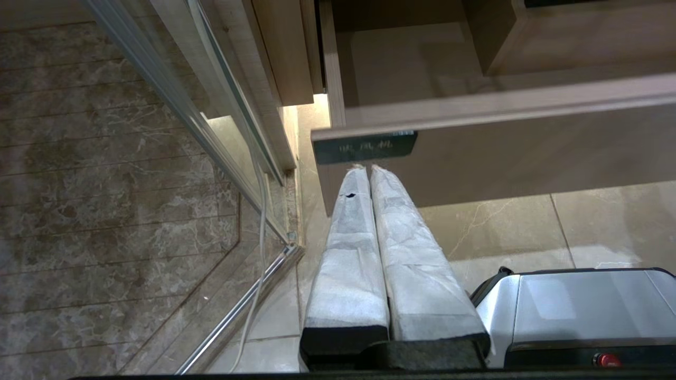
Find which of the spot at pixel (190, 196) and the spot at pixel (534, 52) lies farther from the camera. The spot at pixel (190, 196).
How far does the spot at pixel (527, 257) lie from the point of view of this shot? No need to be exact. 72 cm.
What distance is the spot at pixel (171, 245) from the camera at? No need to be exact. 71 cm.
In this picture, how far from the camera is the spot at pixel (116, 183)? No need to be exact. 76 cm.
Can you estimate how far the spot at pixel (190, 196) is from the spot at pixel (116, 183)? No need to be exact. 17 cm.
